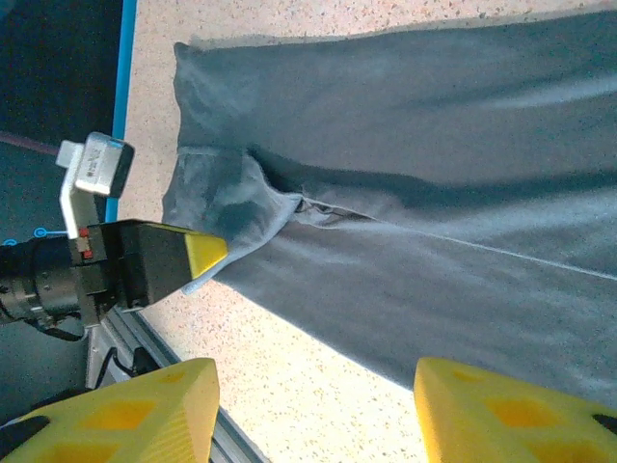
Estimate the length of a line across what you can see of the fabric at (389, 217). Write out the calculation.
Physical size ≈ 23.7 cm
Opposite edges: (389, 34), (389, 377)
Size in pixels = 377 − 34 = 343 px
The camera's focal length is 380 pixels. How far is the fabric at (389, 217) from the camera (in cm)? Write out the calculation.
Distance = focal length × physical size / size in pixels = 380 × 23.7 / 343 = 26.3 cm
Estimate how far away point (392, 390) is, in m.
0.27
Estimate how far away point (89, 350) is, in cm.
74.0
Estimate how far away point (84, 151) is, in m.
0.26
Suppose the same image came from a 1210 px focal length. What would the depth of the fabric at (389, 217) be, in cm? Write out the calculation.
Distance = focal length × physical size / size in pixels = 1210 × 23.7 / 343 = 83.6 cm
